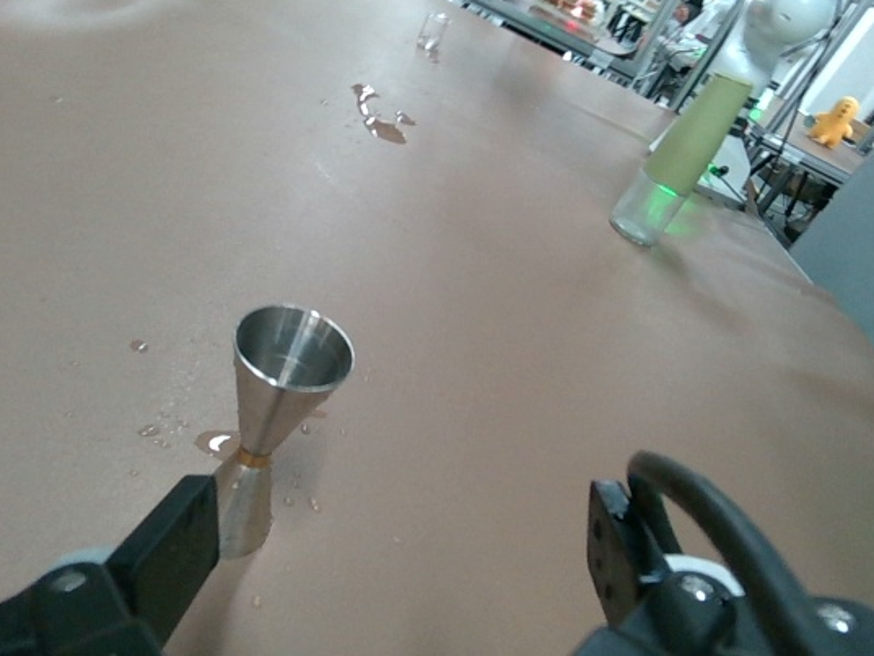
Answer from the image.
Question: Advance the TCP 3 in along its approach direction: would it remain short of the jigger? Answer yes or no.
Answer: yes

